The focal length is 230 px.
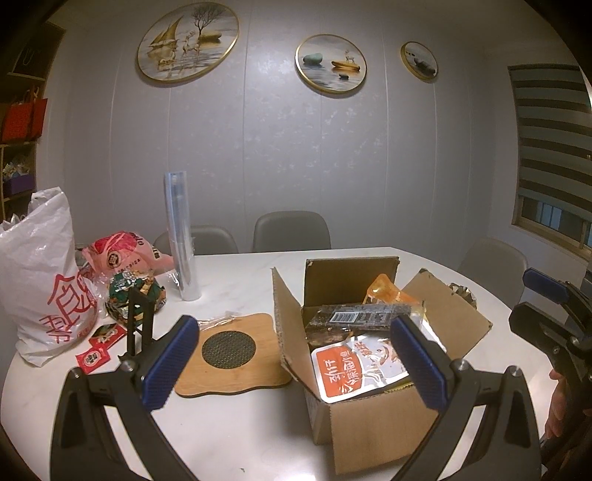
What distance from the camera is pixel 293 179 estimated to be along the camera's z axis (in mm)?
1112

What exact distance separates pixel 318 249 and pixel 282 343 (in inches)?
39.57

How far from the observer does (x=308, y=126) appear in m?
1.027

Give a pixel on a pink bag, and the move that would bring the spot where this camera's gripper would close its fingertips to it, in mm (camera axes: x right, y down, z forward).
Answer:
(126,255), offset (-470, -20, 369)

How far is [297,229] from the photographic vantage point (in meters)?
1.118

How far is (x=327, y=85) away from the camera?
3.086 feet

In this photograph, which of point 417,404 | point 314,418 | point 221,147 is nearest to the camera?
point 417,404

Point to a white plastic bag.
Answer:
[41,281]

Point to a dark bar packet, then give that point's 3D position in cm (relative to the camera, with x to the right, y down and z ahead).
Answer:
[359,318], at (6.9, 7.5, 23.4)

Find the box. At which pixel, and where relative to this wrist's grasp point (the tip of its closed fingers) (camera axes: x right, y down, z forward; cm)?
(374, 426), offset (6.7, 11.5, 1.1)

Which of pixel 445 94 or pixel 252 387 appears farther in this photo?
pixel 445 94

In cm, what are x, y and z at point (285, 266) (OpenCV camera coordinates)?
(-3.1, 4.9, 69.7)

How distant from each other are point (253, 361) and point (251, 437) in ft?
0.439

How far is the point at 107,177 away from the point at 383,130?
5.263 feet

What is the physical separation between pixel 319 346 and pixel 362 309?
0.065 m

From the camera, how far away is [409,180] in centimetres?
120.6

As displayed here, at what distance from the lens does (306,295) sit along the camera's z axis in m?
0.294

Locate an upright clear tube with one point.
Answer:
[181,241]

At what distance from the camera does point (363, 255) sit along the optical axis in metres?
0.785

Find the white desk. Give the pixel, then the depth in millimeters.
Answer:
[229,418], 231 millimeters

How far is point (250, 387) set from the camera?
0.916 ft

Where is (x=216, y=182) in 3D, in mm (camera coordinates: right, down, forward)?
(-398, -341, 1054)

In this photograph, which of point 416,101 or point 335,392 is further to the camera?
point 416,101
